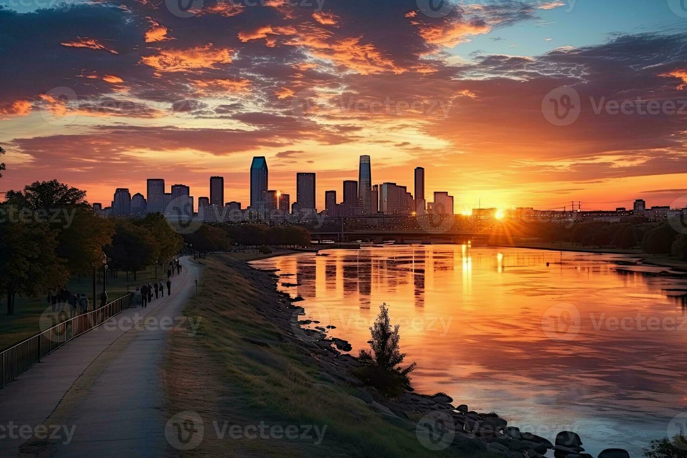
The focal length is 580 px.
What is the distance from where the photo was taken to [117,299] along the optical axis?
124 feet

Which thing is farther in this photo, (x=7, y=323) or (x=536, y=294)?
(x=536, y=294)

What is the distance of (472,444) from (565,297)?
54.7 meters

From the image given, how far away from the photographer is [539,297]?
72160 mm

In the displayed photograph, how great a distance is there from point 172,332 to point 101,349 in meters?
5.39

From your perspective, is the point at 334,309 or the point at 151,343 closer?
the point at 151,343

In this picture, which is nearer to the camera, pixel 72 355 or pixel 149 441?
pixel 149 441

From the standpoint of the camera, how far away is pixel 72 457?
42.5 ft

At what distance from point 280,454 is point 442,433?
9813 millimetres

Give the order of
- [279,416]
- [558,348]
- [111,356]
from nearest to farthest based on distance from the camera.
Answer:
[279,416] < [111,356] < [558,348]

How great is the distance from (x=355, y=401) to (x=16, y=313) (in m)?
25.4

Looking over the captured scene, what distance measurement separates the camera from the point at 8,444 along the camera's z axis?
45.5 feet

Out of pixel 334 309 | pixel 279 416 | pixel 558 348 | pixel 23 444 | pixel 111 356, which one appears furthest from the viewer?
pixel 334 309

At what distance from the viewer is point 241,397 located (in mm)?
19444

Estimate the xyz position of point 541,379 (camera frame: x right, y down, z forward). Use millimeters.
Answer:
(11537, 8799, 33889)

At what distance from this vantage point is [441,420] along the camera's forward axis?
2514 centimetres

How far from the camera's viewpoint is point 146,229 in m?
75.0

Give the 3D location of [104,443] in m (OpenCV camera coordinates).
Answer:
(-5.68, 5.09, 13.78)

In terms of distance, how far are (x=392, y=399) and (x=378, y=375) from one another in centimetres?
166

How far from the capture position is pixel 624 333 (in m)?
47.3

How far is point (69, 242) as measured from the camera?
145 feet

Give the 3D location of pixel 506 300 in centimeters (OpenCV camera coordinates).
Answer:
(1940, 857, 6921)

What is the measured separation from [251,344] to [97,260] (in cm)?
1731
